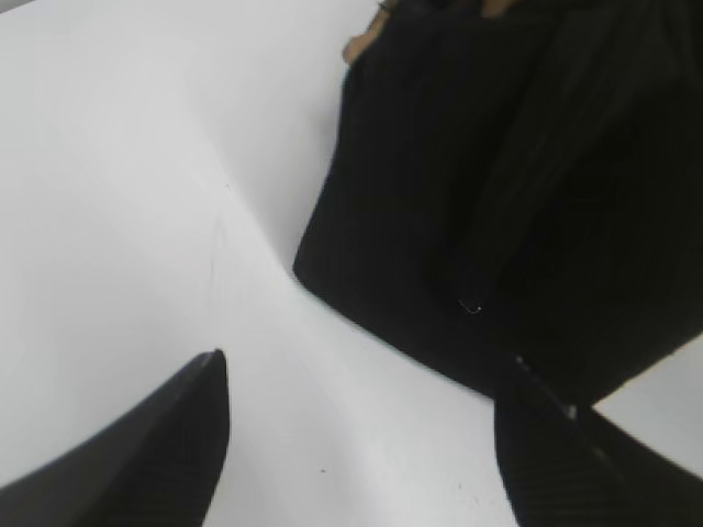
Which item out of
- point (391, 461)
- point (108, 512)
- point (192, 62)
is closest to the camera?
point (108, 512)

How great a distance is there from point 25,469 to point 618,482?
27.3 centimetres

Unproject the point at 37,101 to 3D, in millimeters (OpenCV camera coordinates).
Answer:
(-189, -88, 325)

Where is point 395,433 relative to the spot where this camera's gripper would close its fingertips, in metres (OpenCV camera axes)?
(0.018, 0.059, 0.148)

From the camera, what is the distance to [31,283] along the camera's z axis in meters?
0.29

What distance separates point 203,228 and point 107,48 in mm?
140

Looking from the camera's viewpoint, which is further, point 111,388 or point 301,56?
point 301,56

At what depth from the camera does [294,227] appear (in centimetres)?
30.6

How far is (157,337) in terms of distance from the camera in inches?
11.00

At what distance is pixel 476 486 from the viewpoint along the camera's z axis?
26.2cm

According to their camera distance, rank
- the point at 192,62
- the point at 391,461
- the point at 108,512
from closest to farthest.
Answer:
the point at 108,512, the point at 391,461, the point at 192,62

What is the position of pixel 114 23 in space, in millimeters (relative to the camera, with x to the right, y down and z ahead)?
(-153, -144, 348)

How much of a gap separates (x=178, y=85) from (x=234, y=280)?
0.436ft

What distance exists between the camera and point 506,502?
0.855 feet

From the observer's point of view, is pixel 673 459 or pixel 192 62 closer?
pixel 673 459

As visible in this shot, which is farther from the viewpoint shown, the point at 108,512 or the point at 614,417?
the point at 614,417

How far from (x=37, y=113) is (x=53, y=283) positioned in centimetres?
10.9

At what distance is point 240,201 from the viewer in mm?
309

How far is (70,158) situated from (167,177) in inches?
2.22

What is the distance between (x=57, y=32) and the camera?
0.34 meters

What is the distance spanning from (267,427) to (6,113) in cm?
24.0

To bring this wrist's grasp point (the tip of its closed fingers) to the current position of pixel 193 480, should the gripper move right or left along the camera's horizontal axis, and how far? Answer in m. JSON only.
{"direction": "left", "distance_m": 0.031}

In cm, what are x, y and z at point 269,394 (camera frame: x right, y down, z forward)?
(-4.3, 7.4, 27.2)

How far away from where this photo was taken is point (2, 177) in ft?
1.00

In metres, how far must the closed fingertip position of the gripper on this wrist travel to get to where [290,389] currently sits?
0.16

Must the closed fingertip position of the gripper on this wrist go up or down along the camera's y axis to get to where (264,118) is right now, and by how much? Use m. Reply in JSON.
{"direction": "up", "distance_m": 0.112}

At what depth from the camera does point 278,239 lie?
0.993ft
